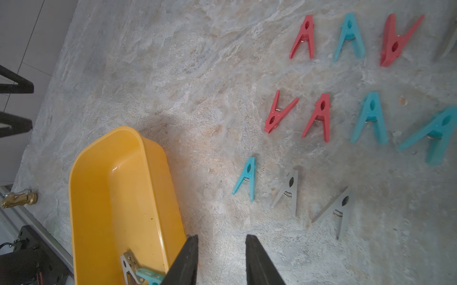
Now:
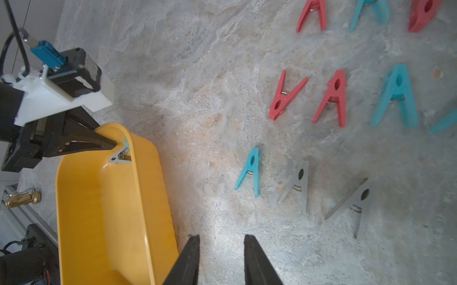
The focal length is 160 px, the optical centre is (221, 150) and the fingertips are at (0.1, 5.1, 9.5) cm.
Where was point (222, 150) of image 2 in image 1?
[221, 158]
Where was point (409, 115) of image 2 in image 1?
[381, 135]
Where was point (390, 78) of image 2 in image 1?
[365, 103]
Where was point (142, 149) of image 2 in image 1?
[153, 152]
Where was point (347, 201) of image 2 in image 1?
[330, 206]
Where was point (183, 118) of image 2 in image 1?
[185, 127]
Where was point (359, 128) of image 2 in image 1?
[341, 144]
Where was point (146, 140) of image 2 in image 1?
[156, 144]
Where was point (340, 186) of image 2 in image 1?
[324, 193]
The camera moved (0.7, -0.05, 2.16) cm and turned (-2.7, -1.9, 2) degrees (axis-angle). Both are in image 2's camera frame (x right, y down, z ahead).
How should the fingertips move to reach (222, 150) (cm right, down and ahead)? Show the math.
Same point in image 1: (221, 158)
Lens distortion: small
With the camera's turn undone = (221, 158) rotated by (2.7, 1.9, -2) degrees = (226, 150)
Disparity in x = 226 - 222 = 4 px, too small to triangulate
Depth by eye ≈ 22.4 cm
Right of the camera = (x - centre x) · depth / focal length = (222 - 221) · 22.4 / 160 = 0.1 cm
Down from the camera = (y - centre y) · depth / focal length = (150 - 150) · 22.4 / 160 = 0.0 cm
From the fingertips = (right, down, depth) - fingertips = (0.1, 0.0, 22.4) - (0.1, 5.1, 9.5) = (0.0, -5.1, 12.9) cm
Would the fingertips close on that exact spot? no
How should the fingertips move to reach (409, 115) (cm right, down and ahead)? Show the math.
Same point in image 1: (381, 135)
Lens distortion: small
With the camera's turn undone = (381, 135) rotated by (2.7, 1.9, -2) degrees = (392, 121)
Disparity in x = 392 - 409 = -17 px
Pixels from centre = 392 - 221 = 171 px
Depth = (focal length · move right - pixels from centre · move ahead) / disparity = (160 · 0.7 - 171 · 2.16) / (-17) = (112 - 369.36) / (-17) = -257.36 / (-17) = 15.1 cm
Right of the camera ≈ 17.7 cm
Down from the camera ≈ -3.1 cm
From the fingertips = (right, down, depth) - fingertips = (17.7, -3.1, 15.1) - (0.1, 5.1, 9.5) = (17.6, -8.2, 5.6) cm
Would the fingertips close on that exact spot? no
